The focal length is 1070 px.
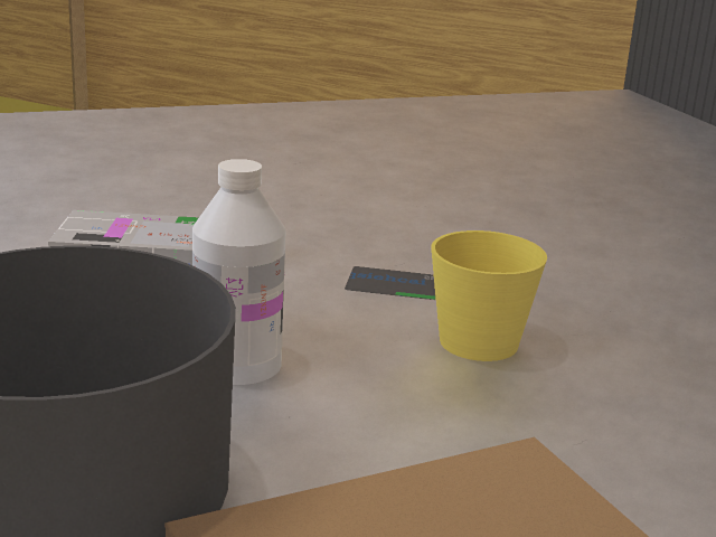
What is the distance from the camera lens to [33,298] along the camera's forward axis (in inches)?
27.59

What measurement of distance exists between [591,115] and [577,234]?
1.661ft

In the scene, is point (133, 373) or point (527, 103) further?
point (527, 103)

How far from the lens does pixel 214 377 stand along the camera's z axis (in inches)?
23.00

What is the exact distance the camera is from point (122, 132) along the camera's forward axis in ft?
4.420

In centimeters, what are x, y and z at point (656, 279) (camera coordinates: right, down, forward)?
(27.8, 1.0, 100.2)

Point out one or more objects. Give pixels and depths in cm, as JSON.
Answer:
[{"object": "cup", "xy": [484, 299], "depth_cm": 80.0}, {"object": "pot", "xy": [57, 349], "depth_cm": 72.0}, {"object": "bottle", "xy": [246, 265], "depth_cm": 74.0}, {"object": "card", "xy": [392, 282], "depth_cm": 95.9}]

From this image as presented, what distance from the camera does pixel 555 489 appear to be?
628mm

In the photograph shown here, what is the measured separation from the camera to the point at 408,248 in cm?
103.8

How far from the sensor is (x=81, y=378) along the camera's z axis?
73.1 centimetres

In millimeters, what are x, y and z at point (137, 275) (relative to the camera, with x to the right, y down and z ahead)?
(-144, 5, 701)

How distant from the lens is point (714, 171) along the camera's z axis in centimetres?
133.3

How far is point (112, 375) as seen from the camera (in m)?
0.731

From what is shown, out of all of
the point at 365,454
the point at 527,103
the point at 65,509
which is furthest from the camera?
the point at 527,103

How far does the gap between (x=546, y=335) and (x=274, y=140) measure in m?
0.581

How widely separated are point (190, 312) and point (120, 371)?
0.081 metres

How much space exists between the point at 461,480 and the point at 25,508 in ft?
0.805
